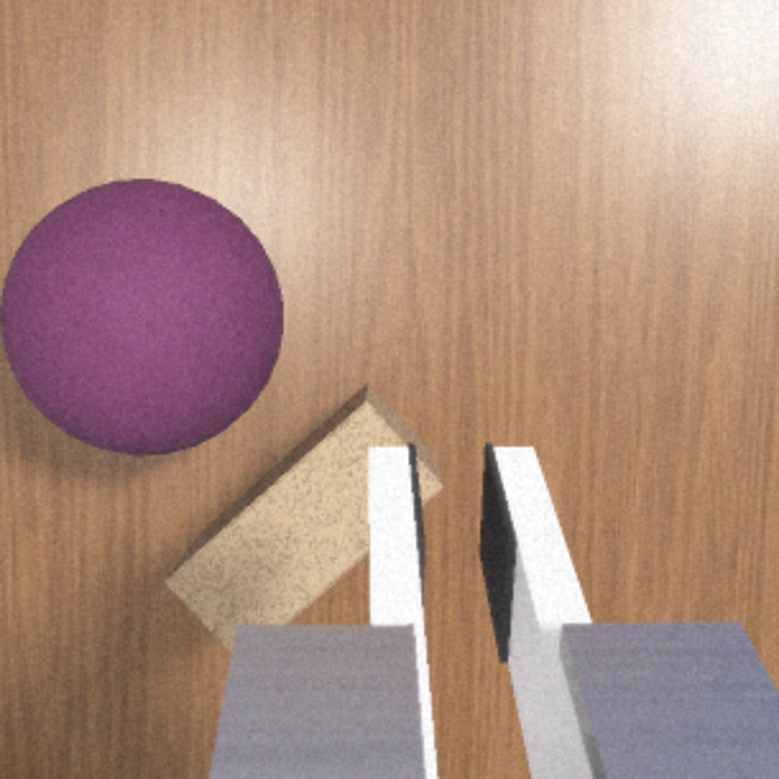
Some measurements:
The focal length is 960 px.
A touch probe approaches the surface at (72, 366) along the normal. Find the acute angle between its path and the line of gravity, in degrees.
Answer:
23 deg.
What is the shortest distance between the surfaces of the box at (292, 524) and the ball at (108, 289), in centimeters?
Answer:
1.4 cm.
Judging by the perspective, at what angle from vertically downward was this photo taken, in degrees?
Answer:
6 deg.
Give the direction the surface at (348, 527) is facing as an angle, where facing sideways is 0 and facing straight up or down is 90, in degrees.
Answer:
90 deg.
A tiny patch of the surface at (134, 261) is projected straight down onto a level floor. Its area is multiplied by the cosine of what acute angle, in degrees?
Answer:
24 deg.
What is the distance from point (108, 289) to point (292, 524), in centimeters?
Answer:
5.9 cm.
